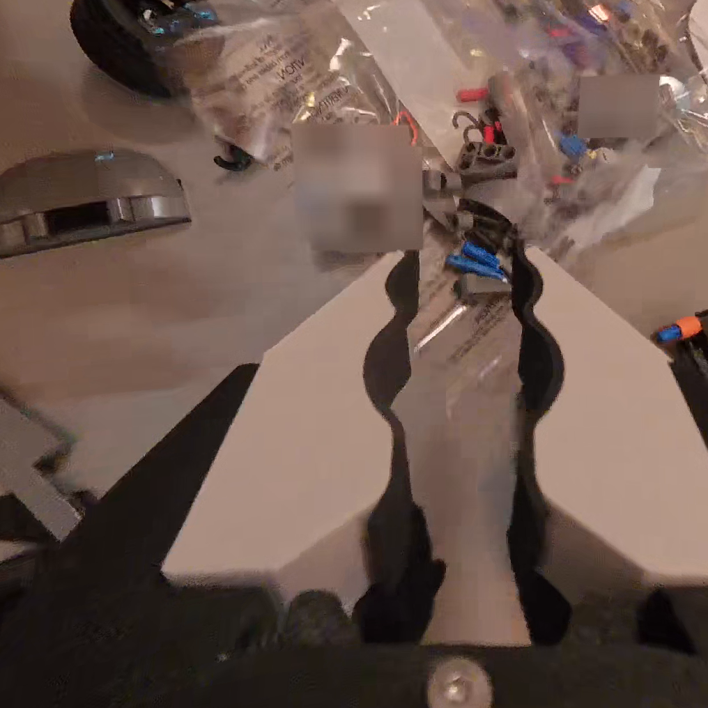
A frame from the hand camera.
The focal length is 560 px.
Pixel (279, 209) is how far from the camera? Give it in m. 0.220
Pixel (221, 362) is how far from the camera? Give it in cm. 21.0
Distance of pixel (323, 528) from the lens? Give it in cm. 7.1
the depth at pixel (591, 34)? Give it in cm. 22.6
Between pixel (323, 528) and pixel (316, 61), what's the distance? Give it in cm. 18.2
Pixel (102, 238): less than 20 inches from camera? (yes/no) yes
